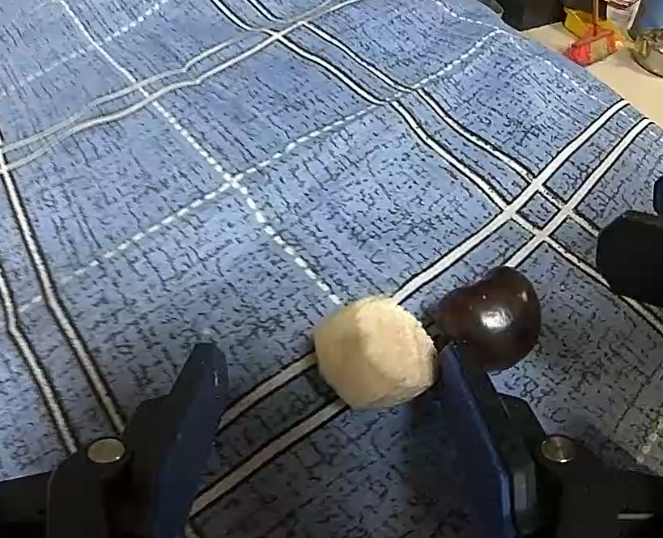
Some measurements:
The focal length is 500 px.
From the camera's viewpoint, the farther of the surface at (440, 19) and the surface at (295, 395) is the surface at (440, 19).
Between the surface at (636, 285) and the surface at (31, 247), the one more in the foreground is the surface at (636, 285).
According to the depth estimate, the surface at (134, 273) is 149 mm from the camera.
